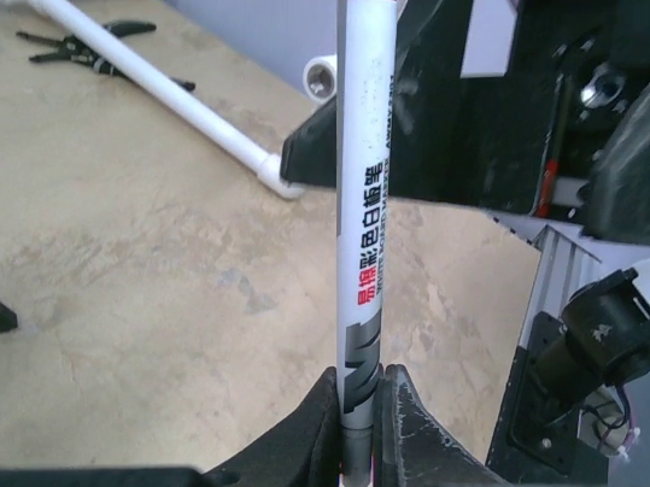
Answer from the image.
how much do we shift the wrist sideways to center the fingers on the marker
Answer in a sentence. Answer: Lining my fingers up with the marker takes a sideways move of 0.4 centimetres to the right.
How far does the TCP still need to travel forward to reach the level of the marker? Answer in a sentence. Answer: The approach depth from the fingertips to the marker is about 1.1 centimetres.
